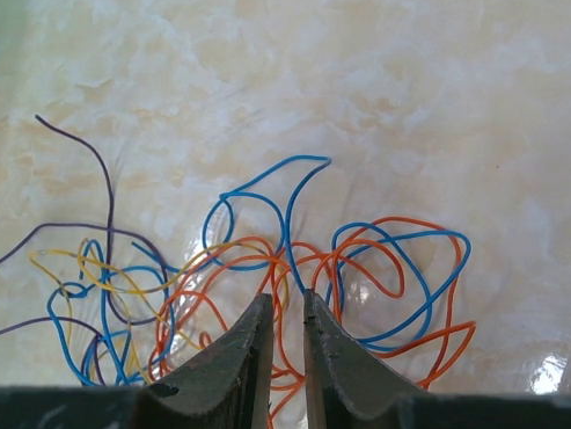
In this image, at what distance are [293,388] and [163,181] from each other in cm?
13.2

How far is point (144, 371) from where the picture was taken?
0.236m

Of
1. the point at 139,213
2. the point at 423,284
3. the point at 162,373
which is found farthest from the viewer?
the point at 139,213

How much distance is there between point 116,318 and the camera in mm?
250

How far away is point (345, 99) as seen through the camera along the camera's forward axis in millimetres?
233

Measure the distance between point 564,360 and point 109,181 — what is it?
0.249 meters

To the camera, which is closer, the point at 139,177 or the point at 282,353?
the point at 282,353

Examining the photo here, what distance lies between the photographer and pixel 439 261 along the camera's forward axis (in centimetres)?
20.5

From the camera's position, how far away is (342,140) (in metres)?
0.230

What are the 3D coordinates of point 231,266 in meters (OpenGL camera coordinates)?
(-0.028, -0.027, -0.235)

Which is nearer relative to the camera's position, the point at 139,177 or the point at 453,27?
the point at 453,27

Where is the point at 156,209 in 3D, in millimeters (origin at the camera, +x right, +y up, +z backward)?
(-71, 3, -255)

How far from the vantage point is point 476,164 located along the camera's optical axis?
0.208 meters

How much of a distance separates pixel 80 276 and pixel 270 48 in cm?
16.7

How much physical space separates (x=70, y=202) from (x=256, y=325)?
0.678 ft

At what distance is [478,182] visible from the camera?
20.6 centimetres

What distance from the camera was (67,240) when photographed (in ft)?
0.883

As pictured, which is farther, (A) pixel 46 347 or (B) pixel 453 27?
(A) pixel 46 347

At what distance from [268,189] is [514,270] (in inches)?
4.85

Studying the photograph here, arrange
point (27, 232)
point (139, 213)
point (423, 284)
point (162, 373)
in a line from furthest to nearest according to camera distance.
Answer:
point (27, 232) > point (139, 213) > point (162, 373) > point (423, 284)

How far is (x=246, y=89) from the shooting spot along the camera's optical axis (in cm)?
25.2

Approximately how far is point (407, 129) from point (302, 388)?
13.5 centimetres

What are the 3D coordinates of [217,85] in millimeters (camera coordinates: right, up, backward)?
(-38, 71, -258)
